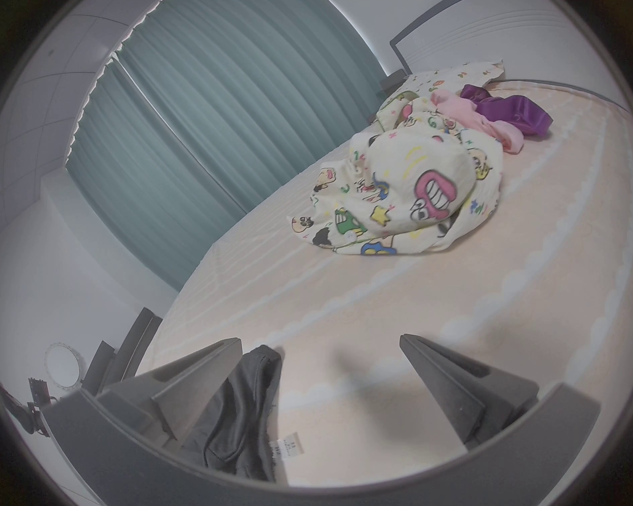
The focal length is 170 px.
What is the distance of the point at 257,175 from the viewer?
1372 millimetres

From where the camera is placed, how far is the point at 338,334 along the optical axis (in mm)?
149

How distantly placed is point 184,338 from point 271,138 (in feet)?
4.694

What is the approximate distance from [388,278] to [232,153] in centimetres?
157.9

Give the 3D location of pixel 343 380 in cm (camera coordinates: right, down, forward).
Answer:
(2.1, 9.8, 11.5)

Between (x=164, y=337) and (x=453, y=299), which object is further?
(x=164, y=337)

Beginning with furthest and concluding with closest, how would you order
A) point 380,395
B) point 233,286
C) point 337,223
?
1. point 233,286
2. point 337,223
3. point 380,395

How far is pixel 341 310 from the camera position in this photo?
16.5cm

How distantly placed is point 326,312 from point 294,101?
1.535 m

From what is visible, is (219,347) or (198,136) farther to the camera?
(198,136)

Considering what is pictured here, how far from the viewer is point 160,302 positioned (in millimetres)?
1697

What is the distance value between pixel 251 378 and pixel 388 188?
0.235 meters

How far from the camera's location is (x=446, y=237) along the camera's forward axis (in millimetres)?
125

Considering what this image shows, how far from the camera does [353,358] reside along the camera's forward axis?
0.124 meters

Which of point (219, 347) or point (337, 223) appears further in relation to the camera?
point (337, 223)

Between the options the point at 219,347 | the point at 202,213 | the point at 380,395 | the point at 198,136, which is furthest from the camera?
the point at 202,213

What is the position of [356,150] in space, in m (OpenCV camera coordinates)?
(0.045, -0.117, 0.180)

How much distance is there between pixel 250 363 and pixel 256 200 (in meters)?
1.531

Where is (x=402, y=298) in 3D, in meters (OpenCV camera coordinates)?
(0.073, 0.038, 0.136)

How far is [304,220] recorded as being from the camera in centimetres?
28.4

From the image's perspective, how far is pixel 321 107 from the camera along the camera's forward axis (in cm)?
111.9

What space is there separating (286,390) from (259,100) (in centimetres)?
163.9

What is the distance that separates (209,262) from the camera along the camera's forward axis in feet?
2.729
